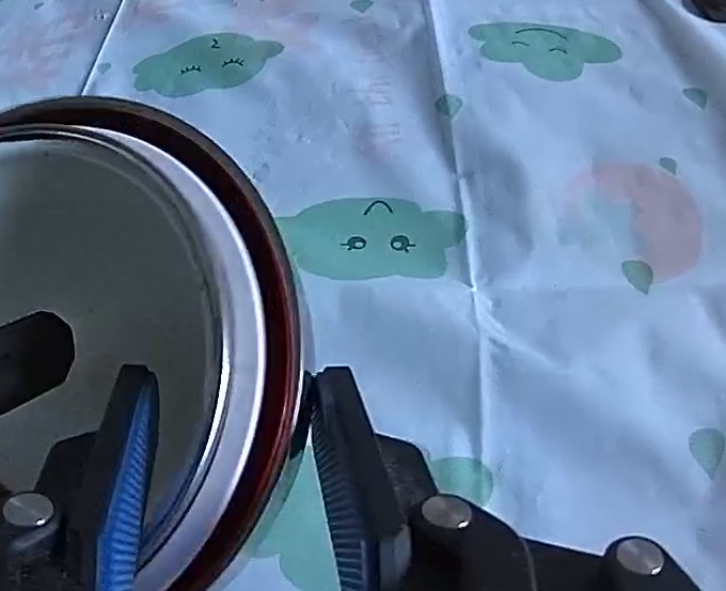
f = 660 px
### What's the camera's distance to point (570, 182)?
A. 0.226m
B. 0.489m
A. 0.226m

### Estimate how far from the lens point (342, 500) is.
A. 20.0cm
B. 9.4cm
B. 9.4cm

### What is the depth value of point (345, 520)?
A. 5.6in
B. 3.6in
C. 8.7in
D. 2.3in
B. 3.6in

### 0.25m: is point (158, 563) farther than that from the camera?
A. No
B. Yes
A. No

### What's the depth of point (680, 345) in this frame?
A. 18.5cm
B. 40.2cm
A. 18.5cm

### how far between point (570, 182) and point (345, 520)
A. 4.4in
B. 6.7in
B. 6.7in

